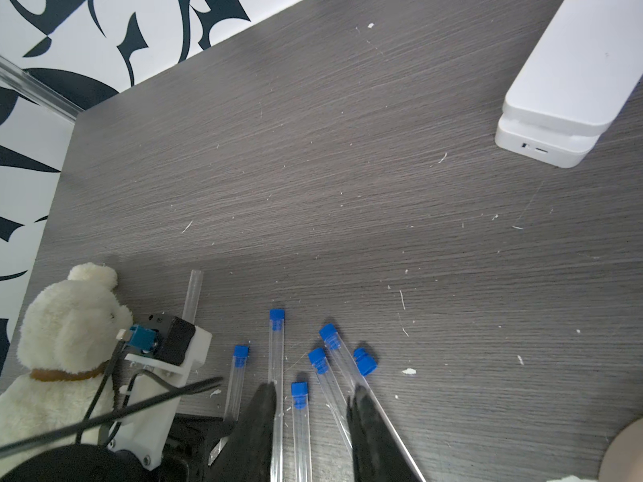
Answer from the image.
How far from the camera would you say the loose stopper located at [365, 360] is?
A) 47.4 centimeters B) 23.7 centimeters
B

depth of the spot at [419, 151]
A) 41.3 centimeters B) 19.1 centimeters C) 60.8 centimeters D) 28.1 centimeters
D

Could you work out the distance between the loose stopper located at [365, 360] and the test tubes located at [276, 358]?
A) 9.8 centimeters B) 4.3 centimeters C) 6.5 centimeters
A

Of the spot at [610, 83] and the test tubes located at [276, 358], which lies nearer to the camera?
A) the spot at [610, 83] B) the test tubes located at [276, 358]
A

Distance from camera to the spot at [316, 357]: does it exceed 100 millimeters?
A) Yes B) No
A

